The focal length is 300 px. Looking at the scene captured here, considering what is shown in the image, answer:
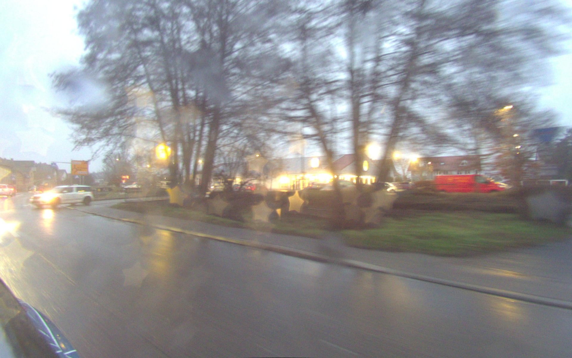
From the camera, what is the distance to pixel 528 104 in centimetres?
823

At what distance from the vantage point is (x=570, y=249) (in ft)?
20.5

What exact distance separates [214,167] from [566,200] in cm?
1504

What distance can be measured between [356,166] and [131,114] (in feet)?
39.7

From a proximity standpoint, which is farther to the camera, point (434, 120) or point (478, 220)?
point (478, 220)

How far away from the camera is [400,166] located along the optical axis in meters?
10.0

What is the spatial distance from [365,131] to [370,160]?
2.16 metres

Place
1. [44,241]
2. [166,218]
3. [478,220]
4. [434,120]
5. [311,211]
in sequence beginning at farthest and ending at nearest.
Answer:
[311,211]
[166,218]
[478,220]
[44,241]
[434,120]

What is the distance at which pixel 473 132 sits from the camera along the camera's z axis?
7.25 metres

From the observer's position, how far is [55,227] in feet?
36.6

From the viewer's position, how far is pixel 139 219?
13.5 meters

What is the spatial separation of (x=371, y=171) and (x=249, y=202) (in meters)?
11.9

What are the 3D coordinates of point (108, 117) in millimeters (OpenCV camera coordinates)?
(-7384, -2518, 12693)

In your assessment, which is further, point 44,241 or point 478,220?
point 478,220

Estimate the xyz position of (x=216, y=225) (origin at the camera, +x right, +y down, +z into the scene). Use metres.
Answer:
(-2.38, 1.70, 10.93)

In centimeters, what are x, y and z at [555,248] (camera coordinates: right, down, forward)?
(587, 146, 636)

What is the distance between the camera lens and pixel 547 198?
8.52m

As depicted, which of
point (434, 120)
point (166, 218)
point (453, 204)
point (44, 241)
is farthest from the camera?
point (166, 218)

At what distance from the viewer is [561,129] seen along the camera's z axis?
8520 mm

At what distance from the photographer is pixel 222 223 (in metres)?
11.0

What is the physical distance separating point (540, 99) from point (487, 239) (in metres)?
5.12

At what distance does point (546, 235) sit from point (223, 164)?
21.9 m

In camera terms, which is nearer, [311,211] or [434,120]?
[434,120]
